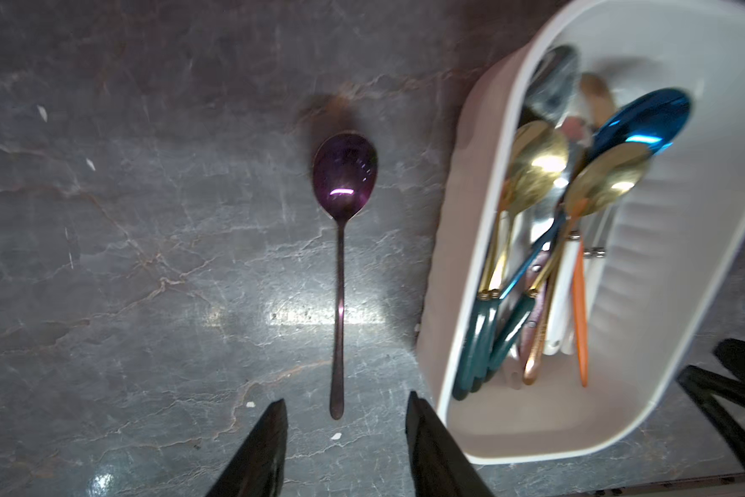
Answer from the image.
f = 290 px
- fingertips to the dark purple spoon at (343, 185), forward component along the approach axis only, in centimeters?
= 9.9
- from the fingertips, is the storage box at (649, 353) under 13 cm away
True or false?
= false
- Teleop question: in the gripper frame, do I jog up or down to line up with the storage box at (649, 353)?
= down
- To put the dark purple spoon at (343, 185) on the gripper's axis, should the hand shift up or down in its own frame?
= up
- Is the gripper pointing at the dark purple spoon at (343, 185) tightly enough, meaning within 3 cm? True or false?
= false
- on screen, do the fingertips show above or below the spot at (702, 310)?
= below
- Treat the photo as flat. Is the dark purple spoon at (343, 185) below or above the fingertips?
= above
